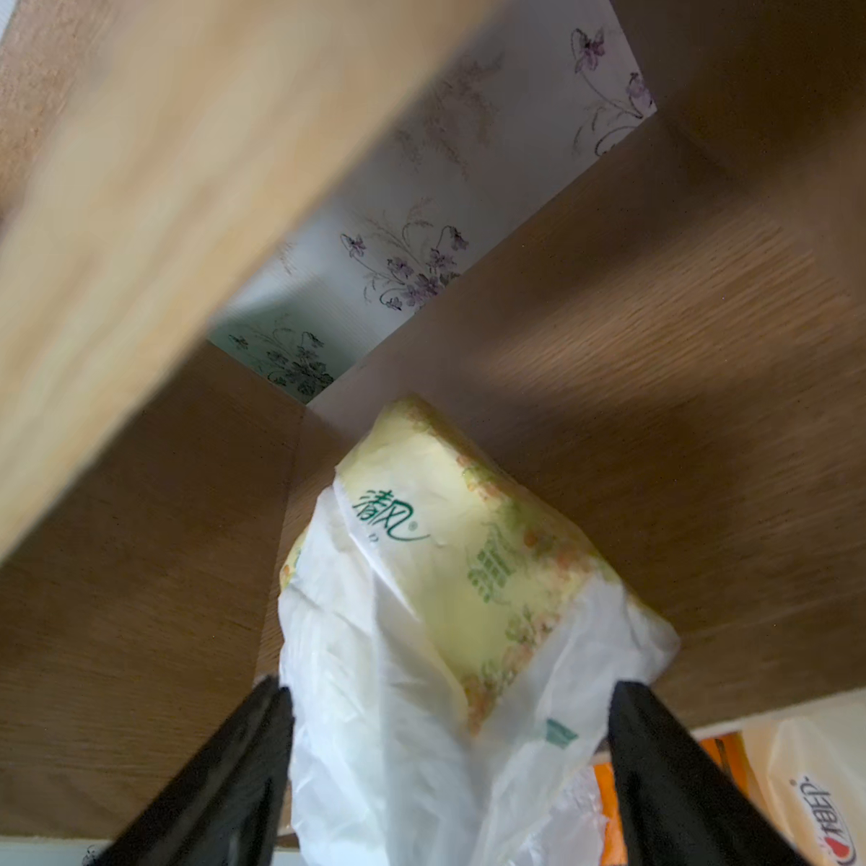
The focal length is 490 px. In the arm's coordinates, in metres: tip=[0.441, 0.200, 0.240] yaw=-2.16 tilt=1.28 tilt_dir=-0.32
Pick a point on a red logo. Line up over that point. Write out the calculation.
Red logo: pixel (833, 834)
Where the gripper would land: (507, 729)
Offset right in the image ≈ 0.033 m
Offset up in the image ≈ -0.012 m
Image right, in the arm's axes = (cos(yaw), sin(yaw)) = (cos(-2.16), sin(-2.16)) = (-0.556, -0.831)
Image up, in the arm's axes = (-sin(yaw), cos(yaw)) = (0.831, -0.556)
Move = offset right × image right + offset up × image up = 0.033 × (-0.556, -0.831) + (-0.012) × (0.831, -0.556) = (-0.028, -0.021) m
Goal = tip + move = (0.441, 0.200) + (-0.028, -0.021) = (0.413, 0.179) m
Distance to move = √((-0.028)² + (-0.021)²) = 0.035 m
Lined up before the move (within 0.02 m)? 0.035 ≥ 0.02, so no
